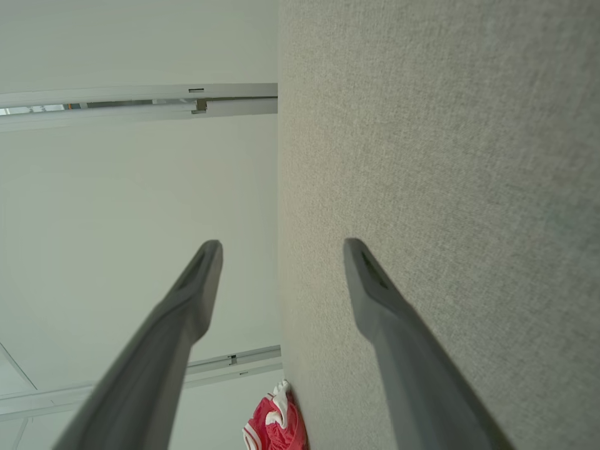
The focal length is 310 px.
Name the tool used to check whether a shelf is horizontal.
A spirit level.
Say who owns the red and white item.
Can't tell from the photo.
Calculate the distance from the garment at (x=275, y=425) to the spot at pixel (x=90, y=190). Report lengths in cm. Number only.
71.6
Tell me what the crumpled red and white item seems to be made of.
It seems to be made of soft fabric.
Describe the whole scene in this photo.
Two dark grey gripper fingers reach in from the bottom edge, in front of a wide, plain grey-beige surface with a fine woven texture. On the left are large pale panels separated by light-coloured rails or frames, and the view appears turned on its side. A crumpled red and white item, apparently cloth, lies near the bottom.
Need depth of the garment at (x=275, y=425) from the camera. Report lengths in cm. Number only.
52.8
